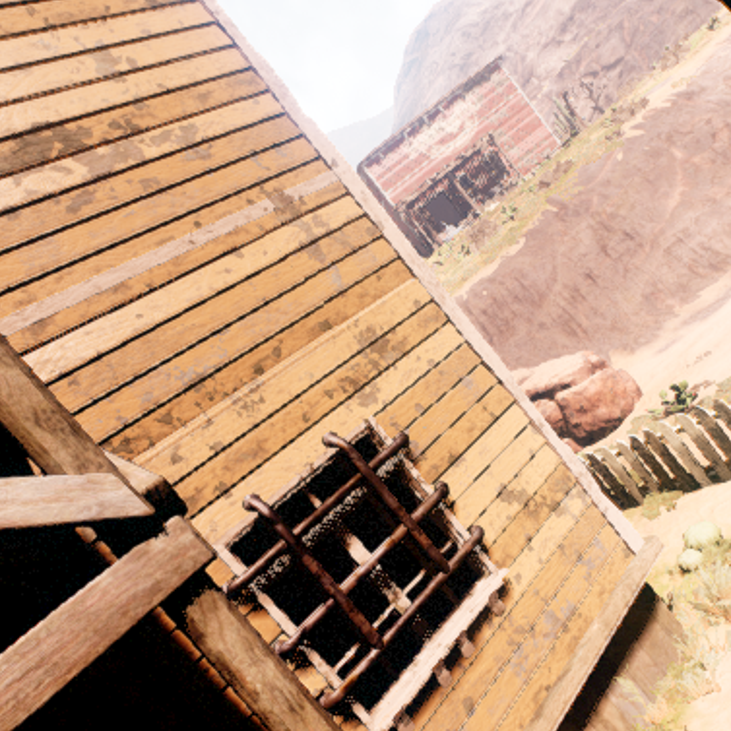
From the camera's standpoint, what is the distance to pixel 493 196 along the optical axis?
3428 centimetres

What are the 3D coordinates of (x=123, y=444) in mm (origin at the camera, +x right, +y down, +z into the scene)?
(-1385, 475, 3689)

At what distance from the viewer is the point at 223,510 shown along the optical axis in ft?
12.3

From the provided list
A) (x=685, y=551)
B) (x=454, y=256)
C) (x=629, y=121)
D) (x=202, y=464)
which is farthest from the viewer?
(x=454, y=256)

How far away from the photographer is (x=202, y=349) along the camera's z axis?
413 centimetres

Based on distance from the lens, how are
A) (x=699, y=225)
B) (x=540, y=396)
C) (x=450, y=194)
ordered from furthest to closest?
(x=450, y=194) → (x=699, y=225) → (x=540, y=396)

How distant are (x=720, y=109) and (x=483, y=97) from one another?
64.9ft

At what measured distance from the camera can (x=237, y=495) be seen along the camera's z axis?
3.82m

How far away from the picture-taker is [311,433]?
420 cm

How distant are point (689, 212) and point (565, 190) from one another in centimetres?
426

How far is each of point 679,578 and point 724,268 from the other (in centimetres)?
1322

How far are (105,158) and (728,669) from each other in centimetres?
586

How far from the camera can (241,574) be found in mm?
3538

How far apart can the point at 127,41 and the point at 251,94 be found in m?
0.88

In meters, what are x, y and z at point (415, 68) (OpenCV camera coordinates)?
(6.69, -36.63, 82.18)

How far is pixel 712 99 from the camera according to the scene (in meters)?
19.3

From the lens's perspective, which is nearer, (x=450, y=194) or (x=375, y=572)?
(x=375, y=572)

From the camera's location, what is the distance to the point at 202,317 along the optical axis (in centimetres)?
422

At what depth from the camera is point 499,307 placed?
19.3 m

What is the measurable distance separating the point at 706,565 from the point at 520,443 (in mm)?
2668

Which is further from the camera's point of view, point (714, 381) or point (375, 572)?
point (714, 381)

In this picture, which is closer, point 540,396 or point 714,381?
point 714,381

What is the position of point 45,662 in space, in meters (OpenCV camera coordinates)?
(-0.75, 0.71, 1.47)
